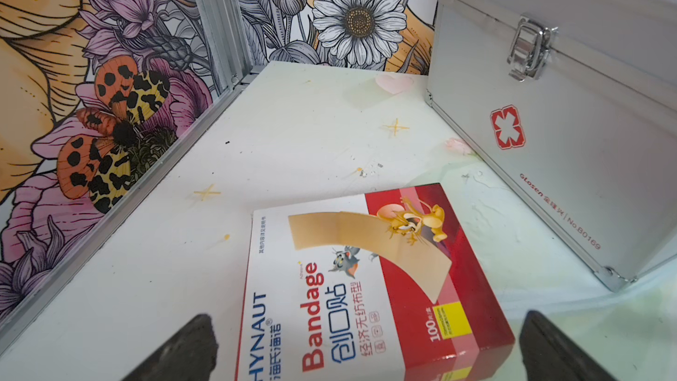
The red-and-white bandage box seen at column 369, row 300 sits 2.7 inches from the gripper's fingertips.
